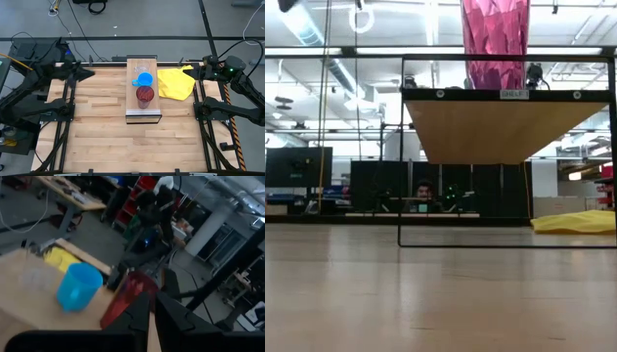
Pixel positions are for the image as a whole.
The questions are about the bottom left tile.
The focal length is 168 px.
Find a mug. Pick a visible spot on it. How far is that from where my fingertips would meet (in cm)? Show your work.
Where the fingertips would meet: at (154, 299), depth ~ 11.0 cm
Mug: at (78, 285), depth ~ 36.2 cm
Ahead = object depth - fingertip depth = 36.2 - 11.0 = 25.2 cm
Right of the fingertips ~ -14.1 cm
Down from the fingertips ~ 1.4 cm
Total distance = sqrt(ahead**2 + right**2 + down**2) = sqrt(25.2**2 + (-14.1)**2 + 1.4**2) = 28.9 cm
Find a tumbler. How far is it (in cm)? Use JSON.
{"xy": [127, 297], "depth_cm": 36.7}
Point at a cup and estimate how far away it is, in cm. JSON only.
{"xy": [34, 276], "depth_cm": 41.8}
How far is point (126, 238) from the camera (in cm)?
378.2
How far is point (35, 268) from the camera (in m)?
0.445
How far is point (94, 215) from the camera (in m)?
4.052
